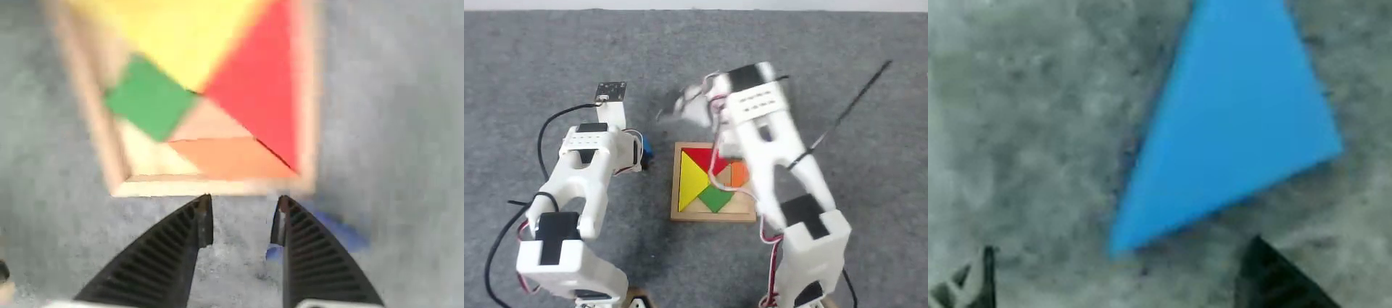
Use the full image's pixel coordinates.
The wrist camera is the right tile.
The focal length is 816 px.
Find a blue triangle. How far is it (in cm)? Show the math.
Location: (1233, 94)
Edge pixels: (1166, 79), (1340, 146)
Span in the image = √((1340 − 1166)² + (146 − 79)²) = 186 px
Actual span ≈ 2.5 cm
Distance = focal length × actual span ÷ span in the image = 816 × 2.5 ÷ 186 = 11.0 cm
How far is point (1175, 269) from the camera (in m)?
0.123
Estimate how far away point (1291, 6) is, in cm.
11.3
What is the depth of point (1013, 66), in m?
0.113
